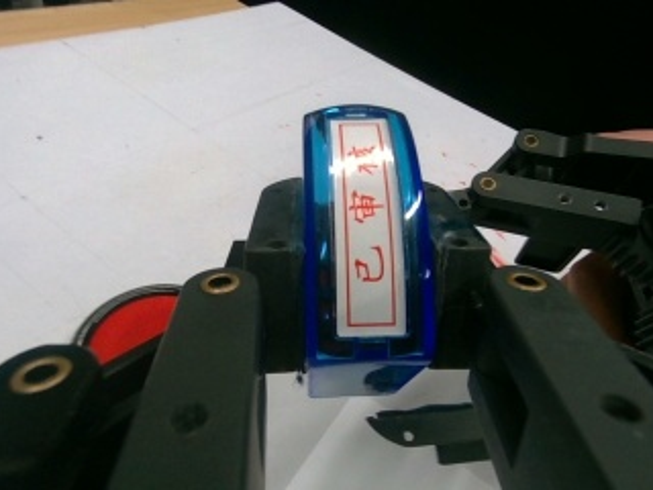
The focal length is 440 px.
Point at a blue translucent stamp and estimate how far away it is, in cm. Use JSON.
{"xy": [370, 268], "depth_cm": 8.7}
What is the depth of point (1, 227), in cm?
21.5
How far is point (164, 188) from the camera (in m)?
0.264
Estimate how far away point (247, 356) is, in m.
0.061
